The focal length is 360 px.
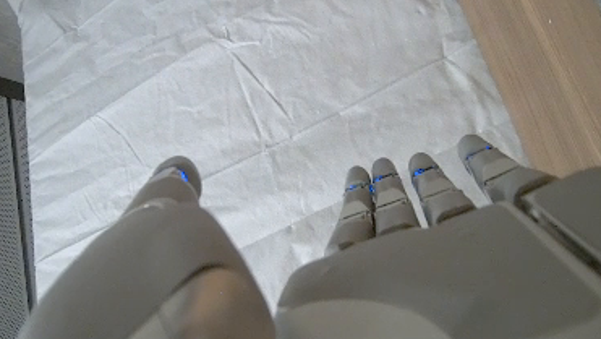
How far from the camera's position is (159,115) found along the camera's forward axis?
0.62 m

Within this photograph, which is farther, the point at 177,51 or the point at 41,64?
the point at 41,64

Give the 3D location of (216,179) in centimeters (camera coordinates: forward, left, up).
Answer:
(57.6, 13.4, -1.3)

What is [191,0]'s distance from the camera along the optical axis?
24.56 inches

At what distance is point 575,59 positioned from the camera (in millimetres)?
271

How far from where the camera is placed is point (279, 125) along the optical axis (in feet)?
1.83

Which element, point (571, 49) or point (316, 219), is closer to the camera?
point (571, 49)

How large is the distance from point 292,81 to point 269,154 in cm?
11.1

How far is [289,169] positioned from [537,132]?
0.32m

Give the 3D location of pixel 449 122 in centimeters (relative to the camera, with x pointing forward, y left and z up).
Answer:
(48.3, -20.2, 6.0)

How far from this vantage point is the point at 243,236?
0.55 metres

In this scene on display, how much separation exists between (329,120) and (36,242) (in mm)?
581

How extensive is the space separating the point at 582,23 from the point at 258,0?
451mm

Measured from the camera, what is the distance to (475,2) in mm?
434

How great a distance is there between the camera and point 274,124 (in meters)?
0.56

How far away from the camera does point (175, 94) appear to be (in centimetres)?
61.3

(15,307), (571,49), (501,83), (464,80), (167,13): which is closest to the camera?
(571,49)

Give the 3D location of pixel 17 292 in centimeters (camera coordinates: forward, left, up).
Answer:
(130.1, 99.5, -39.3)

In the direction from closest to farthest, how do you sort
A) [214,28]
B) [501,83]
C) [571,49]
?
1. [571,49]
2. [501,83]
3. [214,28]

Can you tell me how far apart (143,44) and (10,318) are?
45.07 inches

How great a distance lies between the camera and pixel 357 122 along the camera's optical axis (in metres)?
0.52

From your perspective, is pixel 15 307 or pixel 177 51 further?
pixel 15 307

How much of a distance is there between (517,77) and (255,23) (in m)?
0.38
